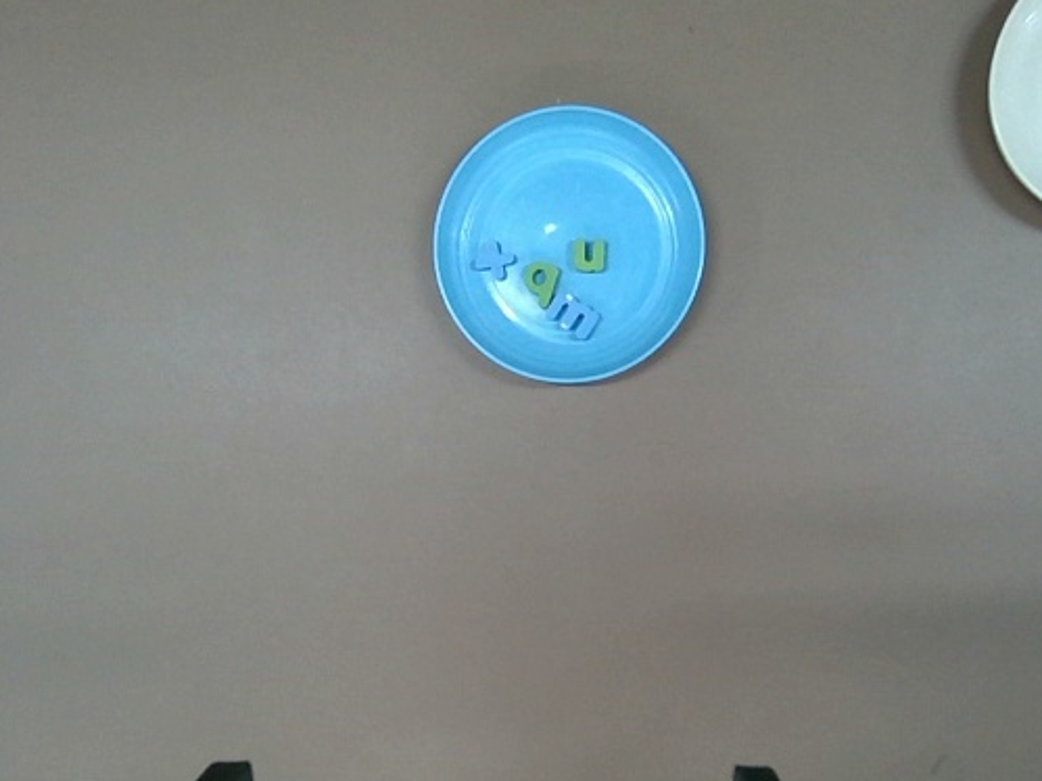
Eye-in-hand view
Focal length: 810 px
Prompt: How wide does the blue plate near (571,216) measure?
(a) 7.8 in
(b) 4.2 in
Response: (a) 7.8 in

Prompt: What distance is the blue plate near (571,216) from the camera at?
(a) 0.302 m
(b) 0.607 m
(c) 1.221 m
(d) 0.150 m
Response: (b) 0.607 m

